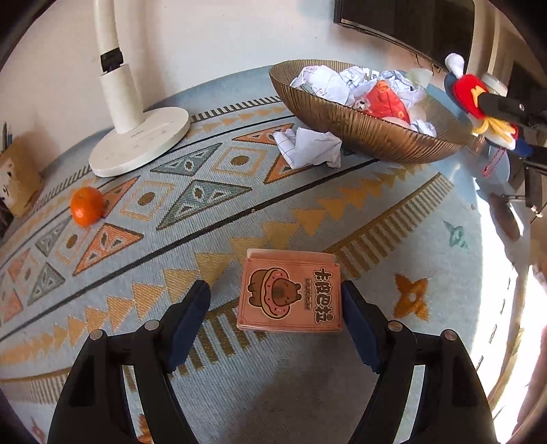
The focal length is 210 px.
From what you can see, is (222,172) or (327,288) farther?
(222,172)

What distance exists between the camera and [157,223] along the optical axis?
15.5 cm

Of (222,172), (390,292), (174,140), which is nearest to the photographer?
(390,292)

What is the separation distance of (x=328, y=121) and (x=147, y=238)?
177 mm

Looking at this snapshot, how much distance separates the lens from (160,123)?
0.758 feet

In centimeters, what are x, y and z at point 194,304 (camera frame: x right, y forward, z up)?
(-3.7, 9.2, -3.6)

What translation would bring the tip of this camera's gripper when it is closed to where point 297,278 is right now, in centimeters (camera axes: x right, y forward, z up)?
(1.4, -2.2, 0.8)

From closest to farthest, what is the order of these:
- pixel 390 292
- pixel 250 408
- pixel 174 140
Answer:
pixel 250 408 < pixel 390 292 < pixel 174 140

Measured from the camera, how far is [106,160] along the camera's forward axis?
188mm

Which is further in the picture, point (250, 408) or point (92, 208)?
point (92, 208)

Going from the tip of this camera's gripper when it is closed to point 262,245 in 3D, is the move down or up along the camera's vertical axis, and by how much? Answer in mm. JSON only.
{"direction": "up", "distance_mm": 23}

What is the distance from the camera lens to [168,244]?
145 millimetres

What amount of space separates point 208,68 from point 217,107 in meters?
0.10

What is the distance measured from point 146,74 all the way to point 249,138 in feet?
0.78

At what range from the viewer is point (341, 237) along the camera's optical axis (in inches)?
5.93

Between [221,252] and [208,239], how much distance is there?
0.01m

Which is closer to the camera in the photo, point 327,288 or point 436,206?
point 327,288

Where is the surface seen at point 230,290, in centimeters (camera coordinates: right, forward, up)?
(-2.5, 12.6, -3.9)

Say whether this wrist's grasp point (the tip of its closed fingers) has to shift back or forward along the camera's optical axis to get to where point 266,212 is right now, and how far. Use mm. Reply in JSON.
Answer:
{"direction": "forward", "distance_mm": 32}

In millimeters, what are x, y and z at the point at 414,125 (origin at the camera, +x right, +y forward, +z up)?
(147, 159, 105)

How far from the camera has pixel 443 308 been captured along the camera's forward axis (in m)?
0.11

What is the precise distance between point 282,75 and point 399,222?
232 mm

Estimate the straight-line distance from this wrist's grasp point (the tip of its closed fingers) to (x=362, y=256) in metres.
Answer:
0.07

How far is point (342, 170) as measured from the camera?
0.643 feet

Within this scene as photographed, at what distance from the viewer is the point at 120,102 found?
191 mm

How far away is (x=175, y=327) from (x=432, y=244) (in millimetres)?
198

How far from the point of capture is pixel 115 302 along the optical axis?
0.375ft
